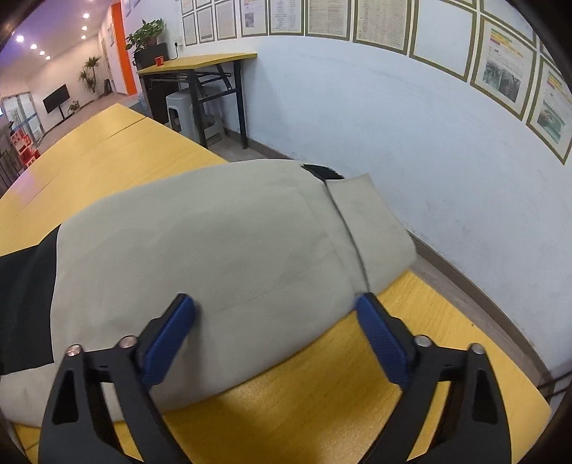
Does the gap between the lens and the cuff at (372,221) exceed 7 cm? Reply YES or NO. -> YES.
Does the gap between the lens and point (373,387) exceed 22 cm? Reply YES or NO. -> NO.
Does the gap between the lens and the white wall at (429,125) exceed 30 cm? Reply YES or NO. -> YES.
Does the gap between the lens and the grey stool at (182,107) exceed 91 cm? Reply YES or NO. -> YES.
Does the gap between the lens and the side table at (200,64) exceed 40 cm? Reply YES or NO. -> YES.
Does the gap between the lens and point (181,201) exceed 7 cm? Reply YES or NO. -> YES.
